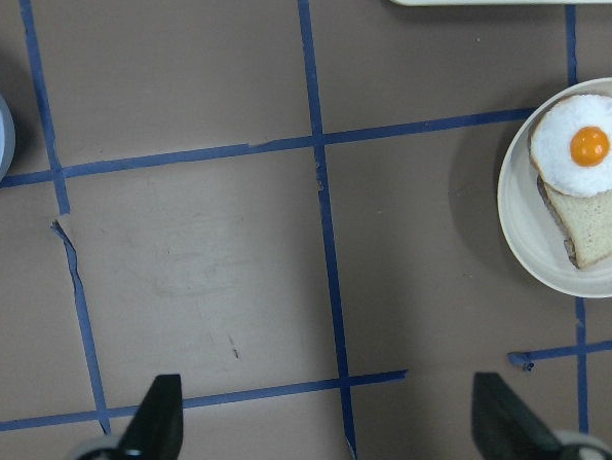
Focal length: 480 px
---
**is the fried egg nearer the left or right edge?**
right

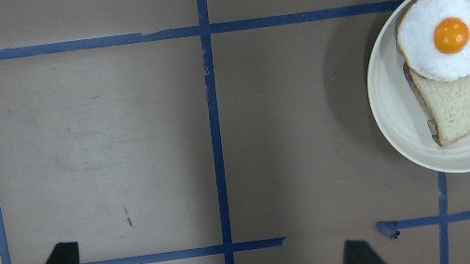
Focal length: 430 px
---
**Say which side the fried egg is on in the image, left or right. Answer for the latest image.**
right

